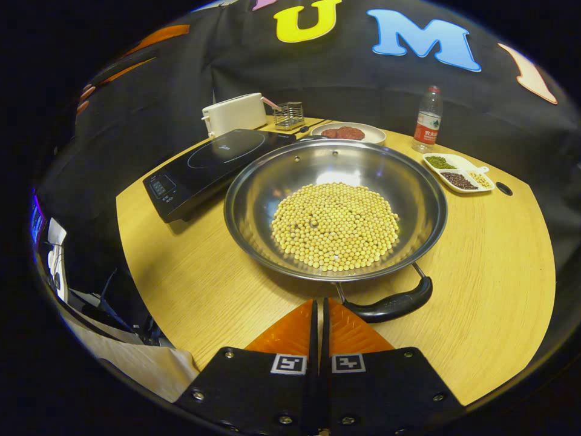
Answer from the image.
As the crow flies, the toaster at (x=234, y=113) to the pot at (x=335, y=209) is 53.4 cm.
The surface at (x=193, y=202) sits 30.0 cm from the camera.
The distance between the lens and the induction cooktop at (x=214, y=163) is 36.5 cm.
Looking through the camera, the toaster at (x=234, y=113) is about 54.3 cm away.
The pot at (x=335, y=209) sits 27.1 cm from the camera.
